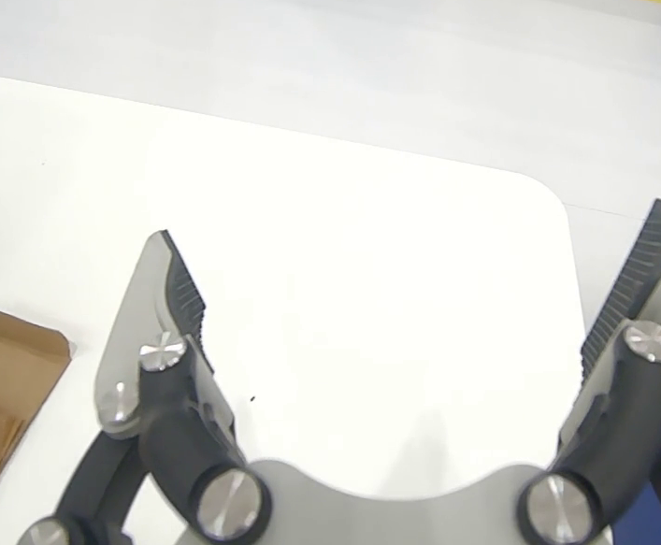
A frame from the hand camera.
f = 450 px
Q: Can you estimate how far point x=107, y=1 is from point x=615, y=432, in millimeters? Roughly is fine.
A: 2416
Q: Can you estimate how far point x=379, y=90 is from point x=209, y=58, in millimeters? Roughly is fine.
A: 674
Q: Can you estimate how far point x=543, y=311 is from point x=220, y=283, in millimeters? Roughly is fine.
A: 247
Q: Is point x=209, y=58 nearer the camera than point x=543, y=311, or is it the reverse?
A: point x=543, y=311
